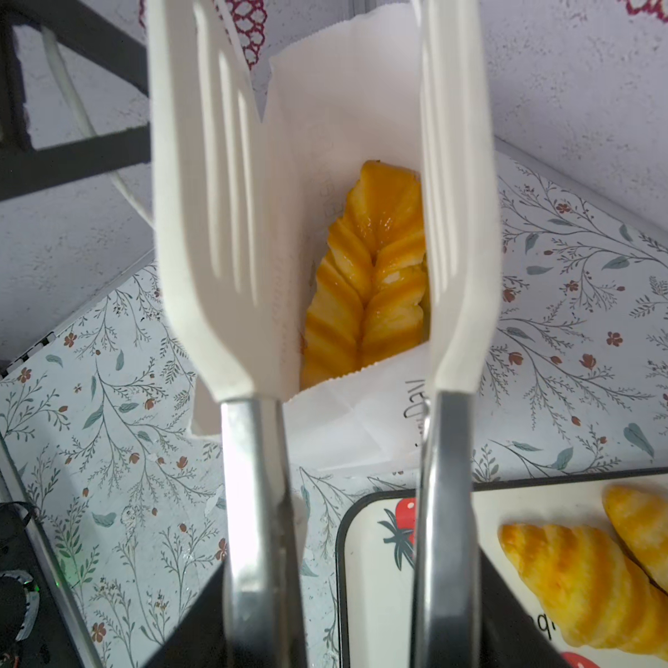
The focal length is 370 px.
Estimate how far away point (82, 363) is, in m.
0.469
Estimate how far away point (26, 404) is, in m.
0.453
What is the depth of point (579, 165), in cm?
50.5
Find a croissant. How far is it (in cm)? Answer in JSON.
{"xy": [600, 599], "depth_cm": 27.7}
